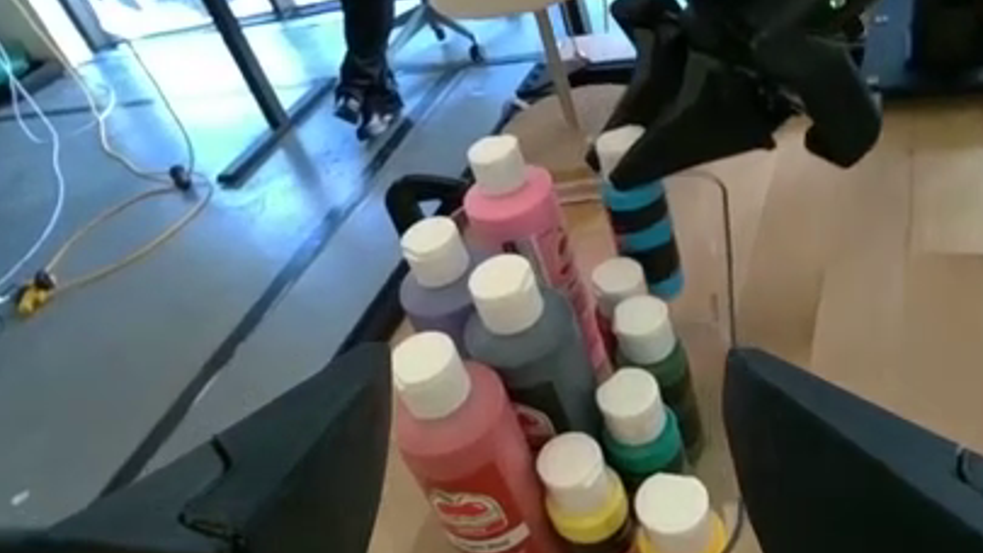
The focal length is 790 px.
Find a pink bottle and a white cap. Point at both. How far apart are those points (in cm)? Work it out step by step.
Pink bottle: at (462, 442), depth ≈ 30.2 cm
White cap: at (430, 372), depth ≈ 29.5 cm
Offset across the image ≈ 3.1 cm
Depth offset = 30.2 − 29.5 = 0.7 cm
Total distance = √(offset across the image² + depth offset²) = √(3.1² + 0.7²) = 3.2 cm
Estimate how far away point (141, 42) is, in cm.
444.3
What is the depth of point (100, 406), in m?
2.055
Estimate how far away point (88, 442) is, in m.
1.952
